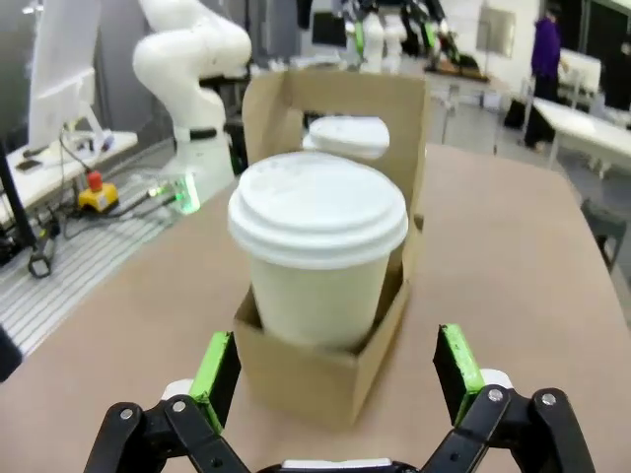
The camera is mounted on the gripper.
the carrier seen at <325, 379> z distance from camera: 0.21 m
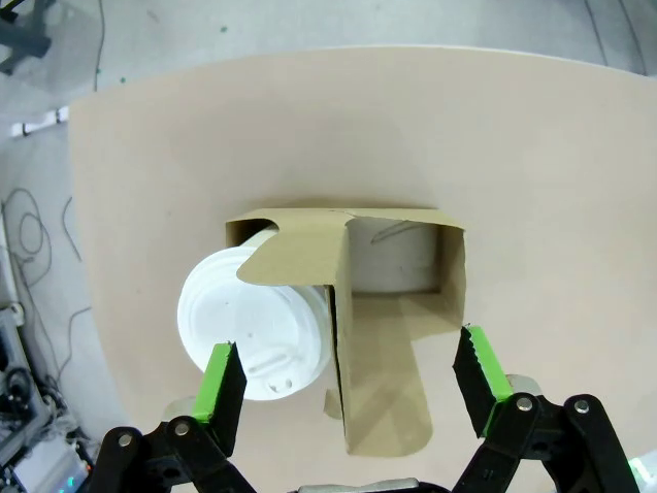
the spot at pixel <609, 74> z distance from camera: 0.31 m
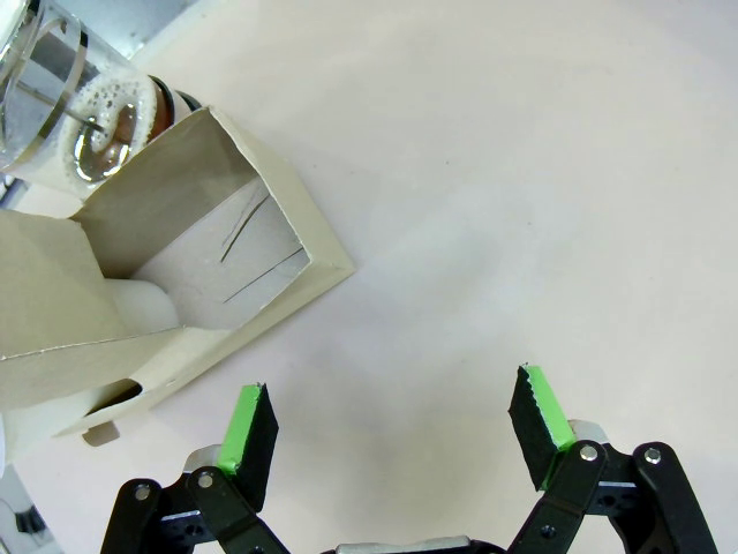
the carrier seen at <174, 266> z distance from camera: 0.26 m
